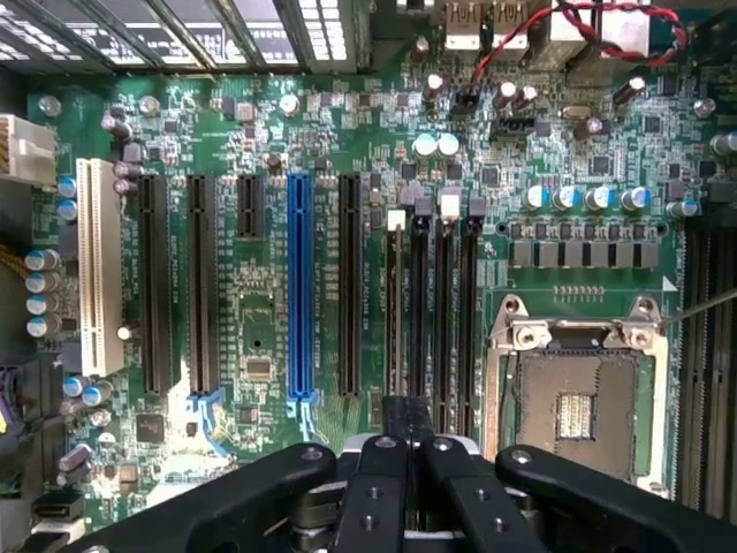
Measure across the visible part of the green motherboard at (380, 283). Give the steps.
Real size ≈ 23.5 cm
Edges: (122, 299), (682, 265)
Apparent size = √((682 − 122)² + (299 − 265)²) = 561 px
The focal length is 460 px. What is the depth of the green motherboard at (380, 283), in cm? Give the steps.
Depth = focal length × real size ÷ apparent size = 460 × 23.5 ÷ 561 = 19.3 cm
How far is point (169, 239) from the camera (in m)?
0.188
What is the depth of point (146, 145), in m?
0.186
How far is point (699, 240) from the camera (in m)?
0.182
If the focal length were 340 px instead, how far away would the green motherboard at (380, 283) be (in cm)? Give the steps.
Depth = focal length × real size ÷ apparent size = 340 × 23.5 ÷ 561 = 14.2 cm
